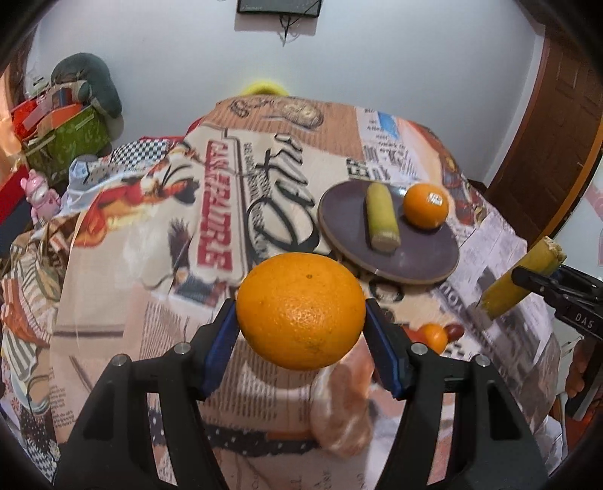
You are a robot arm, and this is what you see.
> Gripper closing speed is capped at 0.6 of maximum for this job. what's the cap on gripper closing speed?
It's capped at 0.6 of maximum.
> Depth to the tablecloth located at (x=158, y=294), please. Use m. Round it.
0.19 m
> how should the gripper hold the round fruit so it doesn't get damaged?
Gently, with light even pressure
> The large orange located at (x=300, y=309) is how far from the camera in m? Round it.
0.09 m
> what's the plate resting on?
The plate is on a bed covered with a newspaper-print cloth.
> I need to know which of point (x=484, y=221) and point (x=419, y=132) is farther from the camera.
Point (x=419, y=132)
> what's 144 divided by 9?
16
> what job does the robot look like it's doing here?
It seems to be picking up food items and putting them on a plate.
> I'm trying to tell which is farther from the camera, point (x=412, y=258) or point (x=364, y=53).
Point (x=364, y=53)
